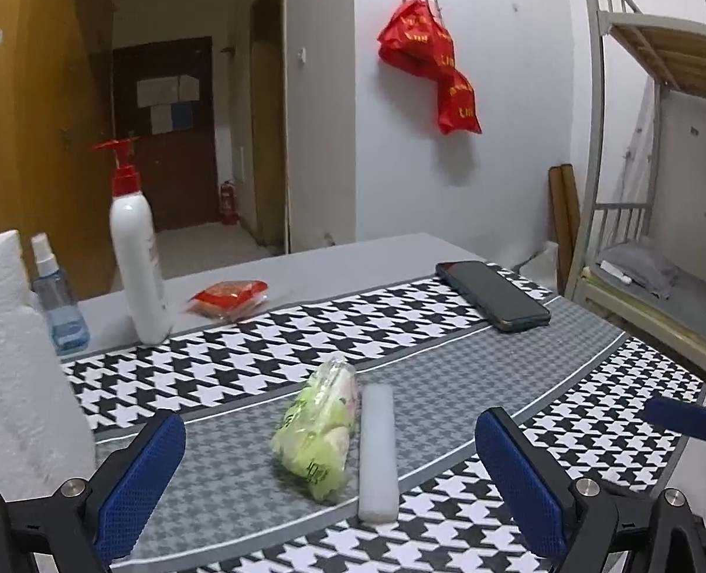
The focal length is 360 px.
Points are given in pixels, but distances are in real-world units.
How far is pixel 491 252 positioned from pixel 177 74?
333.5 centimetres

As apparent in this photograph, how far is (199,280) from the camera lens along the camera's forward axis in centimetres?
46.0

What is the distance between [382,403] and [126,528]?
200 mm

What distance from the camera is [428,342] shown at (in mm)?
336

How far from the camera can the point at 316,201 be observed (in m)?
1.75

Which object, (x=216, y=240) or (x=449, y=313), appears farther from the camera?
(x=216, y=240)

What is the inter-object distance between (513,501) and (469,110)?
1594mm

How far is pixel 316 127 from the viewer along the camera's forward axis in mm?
1578

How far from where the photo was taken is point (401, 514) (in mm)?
173

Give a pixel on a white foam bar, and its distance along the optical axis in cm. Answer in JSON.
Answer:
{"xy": [378, 455], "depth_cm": 20.2}

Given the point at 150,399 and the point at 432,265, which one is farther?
the point at 432,265

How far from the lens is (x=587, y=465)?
7.48 inches

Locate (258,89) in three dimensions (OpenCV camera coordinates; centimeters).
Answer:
(-68.6, -150.0, 236.4)

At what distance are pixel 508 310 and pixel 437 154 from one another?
130.0 cm

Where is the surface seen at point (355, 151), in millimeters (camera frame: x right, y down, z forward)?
(16, -520, 1328)

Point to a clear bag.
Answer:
(320, 429)

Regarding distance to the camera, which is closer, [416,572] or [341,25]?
[416,572]

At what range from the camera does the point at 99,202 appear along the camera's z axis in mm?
2150

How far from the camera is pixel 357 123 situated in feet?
4.20
